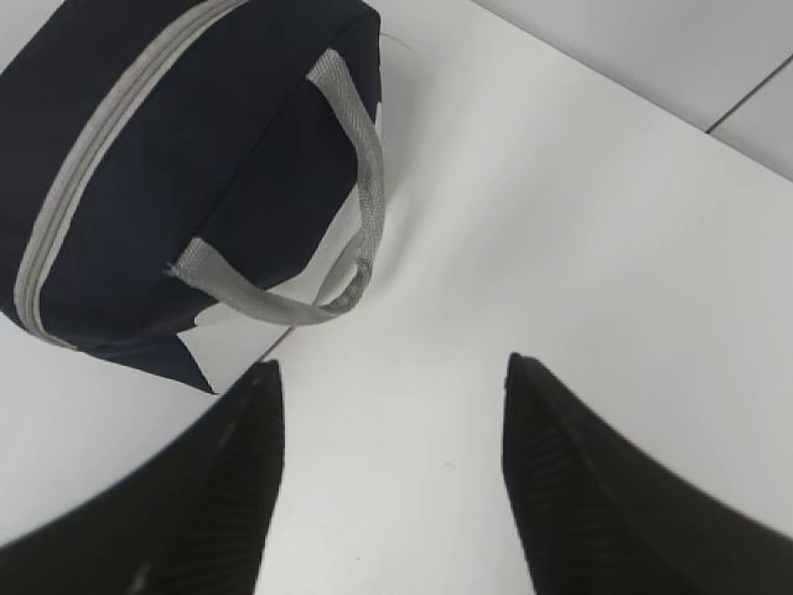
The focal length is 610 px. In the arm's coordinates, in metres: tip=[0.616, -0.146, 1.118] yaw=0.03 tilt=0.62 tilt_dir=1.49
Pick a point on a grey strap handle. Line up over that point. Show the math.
Grey strap handle: at (200, 267)
Where the gripper would land: (349, 395)
Error right in the image ≈ -0.070 m
Error up in the image ≈ 0.056 m
Image right, in the arm's axes = (cos(yaw), sin(yaw)) = (cos(0.03), sin(0.03)) = (1.000, 0.030)
Image up, in the arm's axes = (-sin(yaw), cos(yaw)) = (-0.030, 1.000)
Move = error right · image right + error up · image up = -0.070 · (1.000, 0.030) + 0.056 · (-0.030, 1.000) = (-0.072, 0.054) m
Goal = tip + move = (0.616, -0.146) + (-0.072, 0.054) = (0.544, -0.092) m
Distance to move = √((-0.072)² + 0.054²) = 0.090 m
Lined up before the move (within 0.02 m)? 0.090 ≥ 0.02, so no
